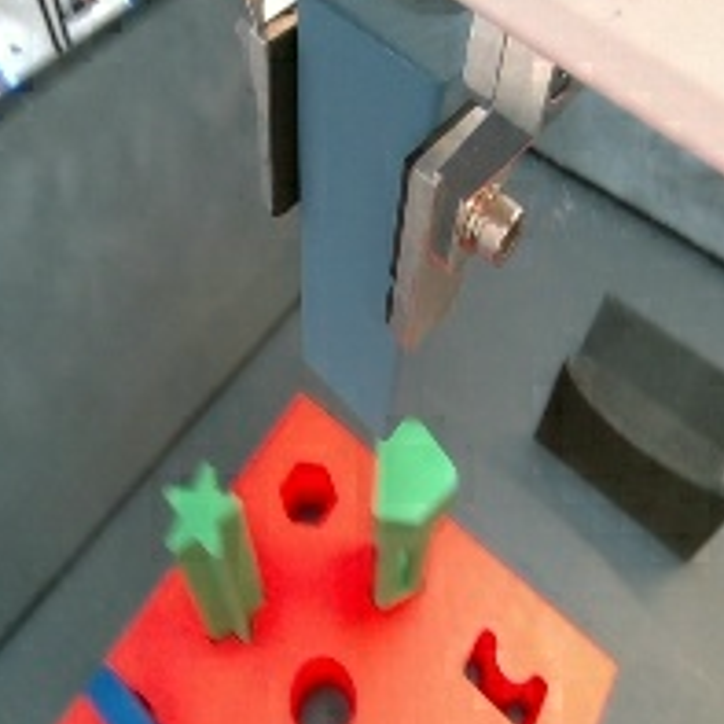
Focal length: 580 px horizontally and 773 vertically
The dark fixture at column 644, row 420 lies at roughly 45.7 cm from the camera.
The straight-line distance between the board at column 251, row 678 and the surface at column 648, row 619 is 26.3 cm.
The board at column 251, row 678 sits 32.0 cm from the camera.
The Euclidean distance from the dark fixture at column 644, row 420 to the surface at column 196, row 350 measures 35.0 cm.
Along the camera's viewing axis, the surface at column 501, row 659 is 33.1 cm out.
